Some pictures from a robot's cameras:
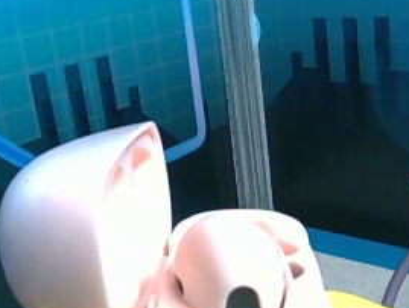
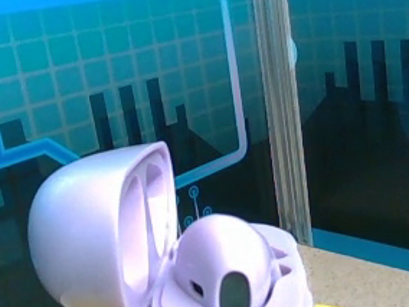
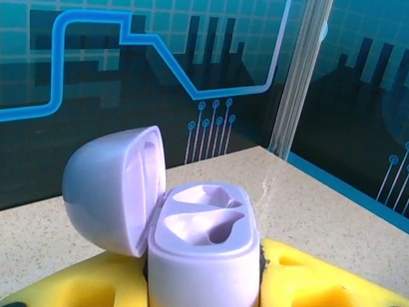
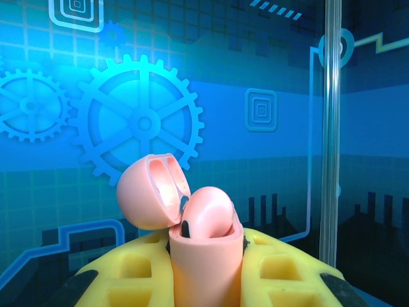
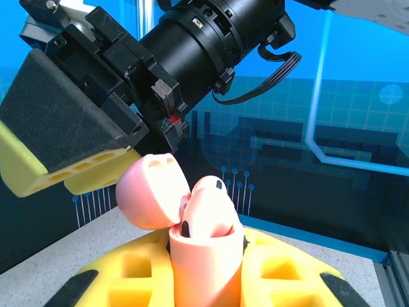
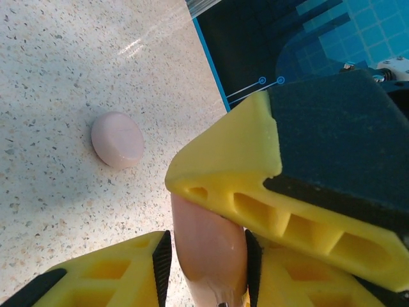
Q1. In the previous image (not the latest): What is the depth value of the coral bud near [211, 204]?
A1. It's roughly 68 millimeters from the lens.

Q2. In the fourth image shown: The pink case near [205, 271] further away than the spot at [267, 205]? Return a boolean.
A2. False

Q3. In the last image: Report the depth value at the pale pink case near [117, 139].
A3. It's about 197 millimeters away.

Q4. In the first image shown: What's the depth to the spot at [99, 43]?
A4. It's about 674 millimeters away.

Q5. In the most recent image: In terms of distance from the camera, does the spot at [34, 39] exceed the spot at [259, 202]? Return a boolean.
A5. True

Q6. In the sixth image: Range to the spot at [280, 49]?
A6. Approximately 572 millimeters.

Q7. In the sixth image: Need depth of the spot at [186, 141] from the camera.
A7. Approximately 343 millimeters.

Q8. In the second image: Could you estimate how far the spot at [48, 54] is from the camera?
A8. The depth is 630 millimeters.

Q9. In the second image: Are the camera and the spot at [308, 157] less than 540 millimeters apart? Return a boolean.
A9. False

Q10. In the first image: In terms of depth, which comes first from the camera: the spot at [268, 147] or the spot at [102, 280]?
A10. The spot at [102, 280], I think.

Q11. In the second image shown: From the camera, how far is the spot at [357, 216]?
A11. It's 863 millimeters away.

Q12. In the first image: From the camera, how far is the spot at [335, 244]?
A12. Maybe 819 millimeters.

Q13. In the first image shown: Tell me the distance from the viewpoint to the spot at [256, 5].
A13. Somewhere near 808 millimeters.

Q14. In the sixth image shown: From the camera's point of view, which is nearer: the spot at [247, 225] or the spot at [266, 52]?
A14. Pretty sure it's the spot at [247, 225].

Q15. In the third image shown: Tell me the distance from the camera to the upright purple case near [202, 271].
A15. Around 62 millimeters.

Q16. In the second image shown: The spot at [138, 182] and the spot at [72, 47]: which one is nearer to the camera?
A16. The spot at [138, 182].

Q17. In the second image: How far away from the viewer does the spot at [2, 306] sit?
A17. Its depth is about 620 millimeters.

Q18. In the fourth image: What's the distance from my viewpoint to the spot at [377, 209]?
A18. The camera is 706 millimeters from the spot at [377, 209].

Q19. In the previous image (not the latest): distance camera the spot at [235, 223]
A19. Maybe 70 millimeters.

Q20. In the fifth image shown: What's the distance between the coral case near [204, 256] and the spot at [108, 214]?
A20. Looks like 744 millimeters.

